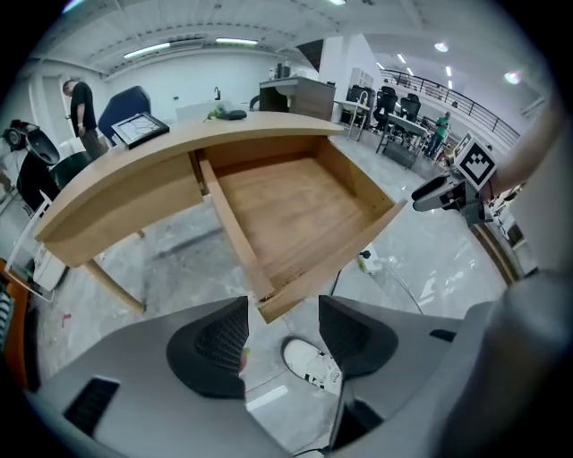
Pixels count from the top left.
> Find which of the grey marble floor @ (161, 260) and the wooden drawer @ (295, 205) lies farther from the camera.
the grey marble floor
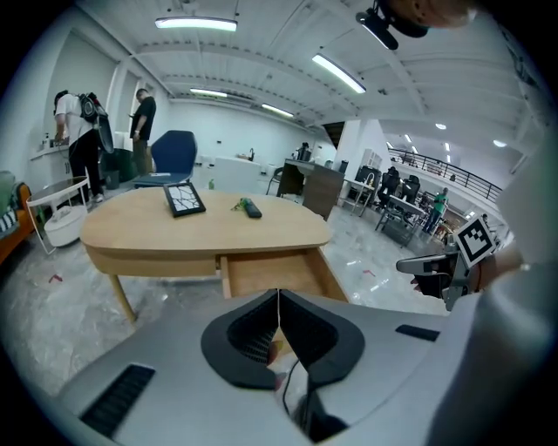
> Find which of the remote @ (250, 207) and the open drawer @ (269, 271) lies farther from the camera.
the remote
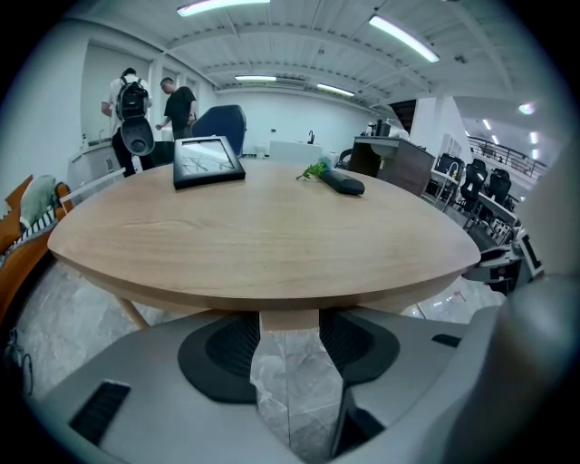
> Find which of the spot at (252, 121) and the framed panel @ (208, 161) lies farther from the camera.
the spot at (252, 121)
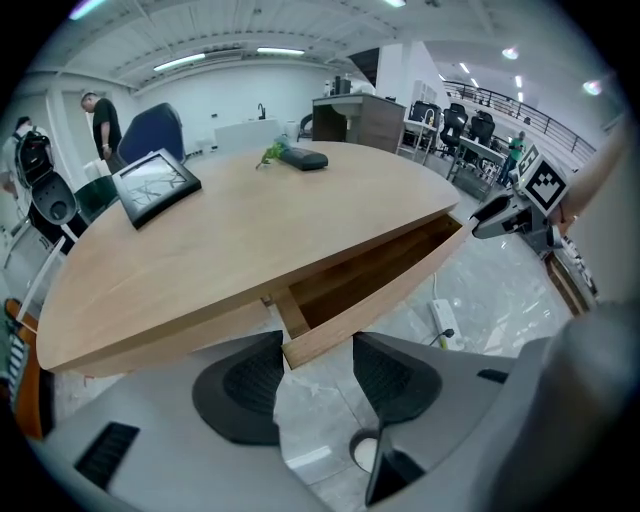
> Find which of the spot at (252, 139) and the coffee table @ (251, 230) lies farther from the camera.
the spot at (252, 139)
